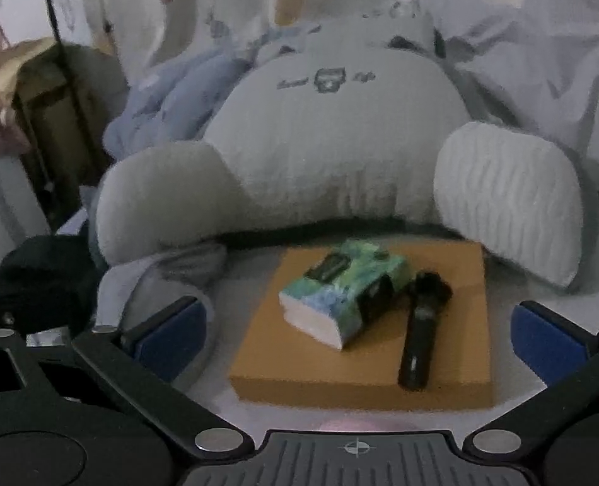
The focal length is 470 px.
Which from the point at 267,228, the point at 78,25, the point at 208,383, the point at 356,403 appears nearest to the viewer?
the point at 356,403

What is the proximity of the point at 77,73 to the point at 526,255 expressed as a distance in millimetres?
1539

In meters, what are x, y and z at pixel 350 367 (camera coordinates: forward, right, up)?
(0.485, 0.051, -0.131)

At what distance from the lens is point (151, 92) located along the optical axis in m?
1.22

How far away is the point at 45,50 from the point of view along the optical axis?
1308 mm

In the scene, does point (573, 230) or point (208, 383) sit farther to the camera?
point (208, 383)

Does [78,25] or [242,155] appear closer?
[242,155]

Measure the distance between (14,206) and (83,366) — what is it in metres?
1.42

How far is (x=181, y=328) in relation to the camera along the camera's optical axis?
0.12 metres

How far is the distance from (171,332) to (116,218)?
0.56 metres

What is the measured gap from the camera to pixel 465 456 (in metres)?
0.06

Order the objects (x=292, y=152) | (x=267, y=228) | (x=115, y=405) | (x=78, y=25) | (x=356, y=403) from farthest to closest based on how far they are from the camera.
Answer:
(x=78, y=25) → (x=267, y=228) → (x=292, y=152) → (x=356, y=403) → (x=115, y=405)

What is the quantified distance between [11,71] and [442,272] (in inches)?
55.71

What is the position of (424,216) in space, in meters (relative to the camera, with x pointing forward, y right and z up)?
(0.663, 0.178, 0.037)

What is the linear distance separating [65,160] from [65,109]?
0.558 feet

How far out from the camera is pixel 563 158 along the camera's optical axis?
0.51m

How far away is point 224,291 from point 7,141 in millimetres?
940

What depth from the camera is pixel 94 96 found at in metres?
1.53

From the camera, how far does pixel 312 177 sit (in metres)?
0.67

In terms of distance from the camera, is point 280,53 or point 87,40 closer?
point 280,53

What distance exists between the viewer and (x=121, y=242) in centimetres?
63.0

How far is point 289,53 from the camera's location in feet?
2.60

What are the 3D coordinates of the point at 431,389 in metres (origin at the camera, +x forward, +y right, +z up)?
(0.443, 0.127, -0.148)
